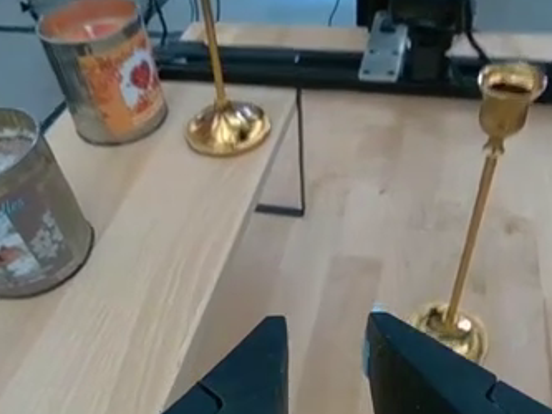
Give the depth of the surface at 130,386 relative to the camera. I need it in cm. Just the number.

27.4

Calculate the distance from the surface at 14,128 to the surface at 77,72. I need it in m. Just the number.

0.082

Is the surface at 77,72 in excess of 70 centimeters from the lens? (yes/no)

No

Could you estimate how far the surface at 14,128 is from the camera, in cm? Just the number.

32.2

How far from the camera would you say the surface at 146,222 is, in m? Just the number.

0.365

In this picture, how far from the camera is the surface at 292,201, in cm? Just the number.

58.8

